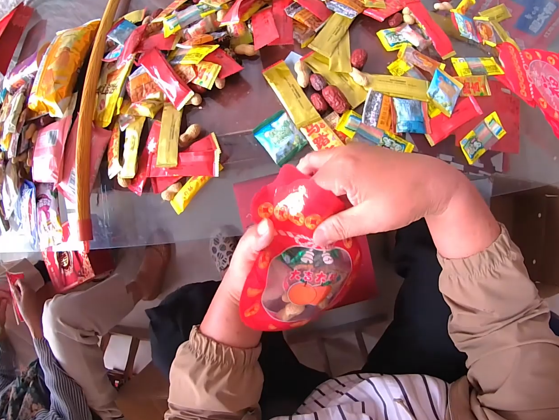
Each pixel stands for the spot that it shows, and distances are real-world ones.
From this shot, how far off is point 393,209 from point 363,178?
0.113ft

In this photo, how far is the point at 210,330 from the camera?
11.74 inches

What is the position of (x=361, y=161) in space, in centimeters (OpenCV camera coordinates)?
(6.2, -3.7, 20.3)

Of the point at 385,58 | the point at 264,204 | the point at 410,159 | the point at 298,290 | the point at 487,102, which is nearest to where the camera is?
the point at 410,159

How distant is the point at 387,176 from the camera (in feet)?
0.646

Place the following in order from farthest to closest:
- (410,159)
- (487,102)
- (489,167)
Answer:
(489,167) → (487,102) → (410,159)

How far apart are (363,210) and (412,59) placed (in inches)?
10.17

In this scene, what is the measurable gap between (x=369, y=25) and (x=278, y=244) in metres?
0.341

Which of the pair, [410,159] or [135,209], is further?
[135,209]

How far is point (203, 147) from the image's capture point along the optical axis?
34.3 cm

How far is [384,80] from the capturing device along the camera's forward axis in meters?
0.314

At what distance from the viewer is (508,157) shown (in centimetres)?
73.9

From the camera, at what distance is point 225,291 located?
0.961 ft

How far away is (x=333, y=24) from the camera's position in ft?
1.046

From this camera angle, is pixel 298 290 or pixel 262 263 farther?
pixel 298 290

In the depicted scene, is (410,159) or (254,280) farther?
(254,280)

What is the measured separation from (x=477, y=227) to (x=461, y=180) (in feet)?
0.159

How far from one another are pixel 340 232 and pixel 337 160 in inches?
2.35

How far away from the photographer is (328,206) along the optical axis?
22.9 centimetres

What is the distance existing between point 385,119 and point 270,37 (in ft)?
0.581

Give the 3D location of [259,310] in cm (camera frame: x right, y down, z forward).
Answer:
(-2.3, 10.6, 28.1)

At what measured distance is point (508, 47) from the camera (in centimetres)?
29.3

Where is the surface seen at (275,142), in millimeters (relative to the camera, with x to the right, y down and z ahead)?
(-6, -81, 329)
